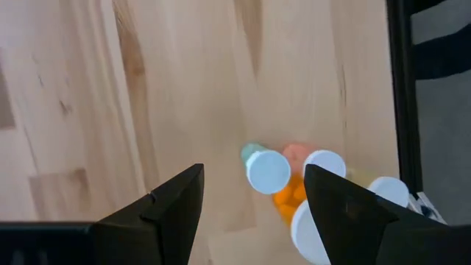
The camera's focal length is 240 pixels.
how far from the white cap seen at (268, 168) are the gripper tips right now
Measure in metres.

About 0.049 m straight-line.

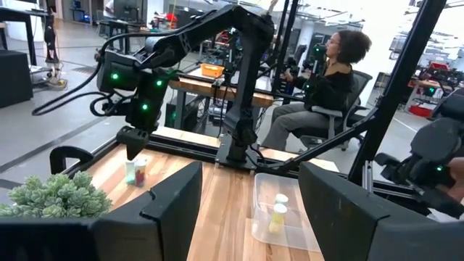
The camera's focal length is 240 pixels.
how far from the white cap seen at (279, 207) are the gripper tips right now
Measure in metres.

About 0.392 m straight-line.

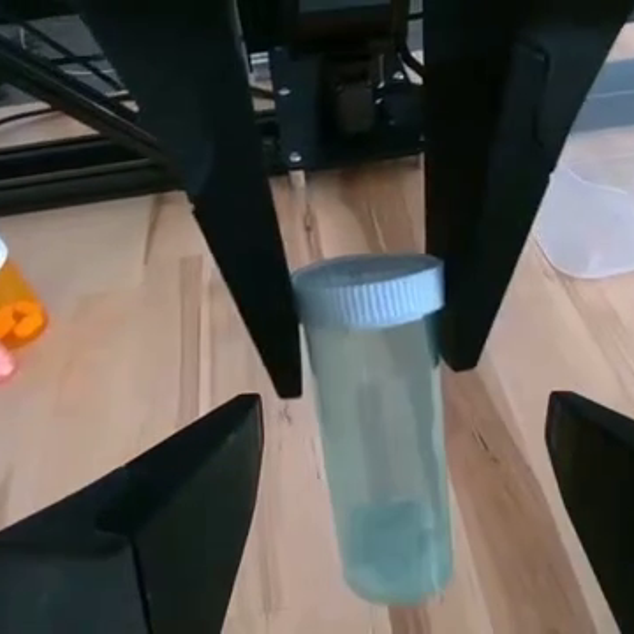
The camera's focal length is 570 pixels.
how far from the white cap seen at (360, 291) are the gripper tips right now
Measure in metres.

About 0.032 m straight-line.

